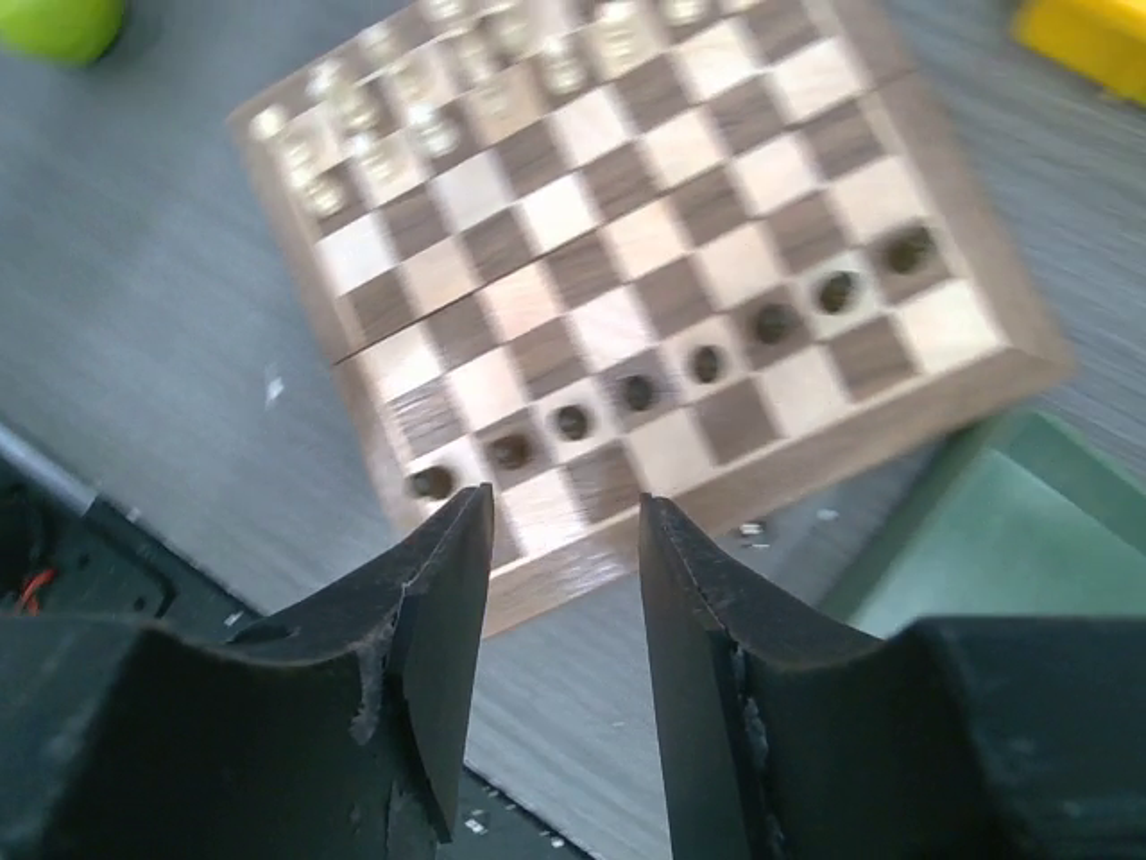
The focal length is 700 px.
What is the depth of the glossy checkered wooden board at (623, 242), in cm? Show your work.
Real size ~ 28.3 cm
Edge pixels: (337, 369), (935, 106)
Size in the image = sqrt((935 - 337)**2 + (369 - 106)**2) = 653 px
Distance = focal length * real size / size in the image = 700 * 28.3 / 653 = 30.3 cm
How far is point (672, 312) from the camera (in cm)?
30.1
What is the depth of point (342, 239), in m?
0.328
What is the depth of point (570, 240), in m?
0.311
